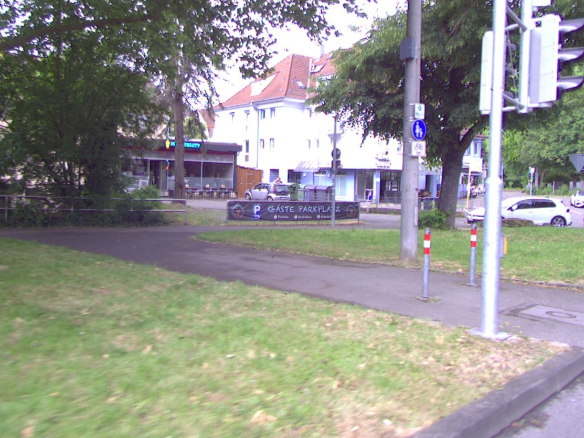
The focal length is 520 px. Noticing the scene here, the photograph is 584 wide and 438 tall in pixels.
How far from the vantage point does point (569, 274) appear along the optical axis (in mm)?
9399

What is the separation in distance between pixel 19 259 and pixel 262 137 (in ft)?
140

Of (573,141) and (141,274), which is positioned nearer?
(141,274)

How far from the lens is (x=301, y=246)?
42.2 feet

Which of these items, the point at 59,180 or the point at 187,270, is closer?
the point at 187,270

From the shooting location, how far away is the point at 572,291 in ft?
27.7

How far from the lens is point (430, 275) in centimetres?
938

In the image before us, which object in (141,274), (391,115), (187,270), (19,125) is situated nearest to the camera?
(141,274)

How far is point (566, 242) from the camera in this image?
573 inches

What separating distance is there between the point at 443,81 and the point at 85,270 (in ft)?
50.8

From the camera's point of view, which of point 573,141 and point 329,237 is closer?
point 329,237

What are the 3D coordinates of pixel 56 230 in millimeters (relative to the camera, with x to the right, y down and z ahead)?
(-7208, 355, 15321)

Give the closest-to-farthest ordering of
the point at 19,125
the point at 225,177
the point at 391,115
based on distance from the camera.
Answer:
the point at 19,125 < the point at 391,115 < the point at 225,177

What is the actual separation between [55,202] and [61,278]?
485 inches

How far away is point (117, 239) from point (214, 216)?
1067 cm

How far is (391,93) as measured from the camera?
19.9 m

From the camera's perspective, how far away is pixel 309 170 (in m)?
49.4

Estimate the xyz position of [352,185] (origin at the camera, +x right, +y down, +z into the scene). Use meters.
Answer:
(5.10, -2.80, 45.47)

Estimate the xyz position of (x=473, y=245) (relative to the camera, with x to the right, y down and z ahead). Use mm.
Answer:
(4488, 608, 13675)

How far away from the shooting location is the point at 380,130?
20156 millimetres

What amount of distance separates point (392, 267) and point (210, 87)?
19.0 m

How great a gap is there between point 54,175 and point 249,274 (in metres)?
10.9

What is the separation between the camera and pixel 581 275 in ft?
30.8
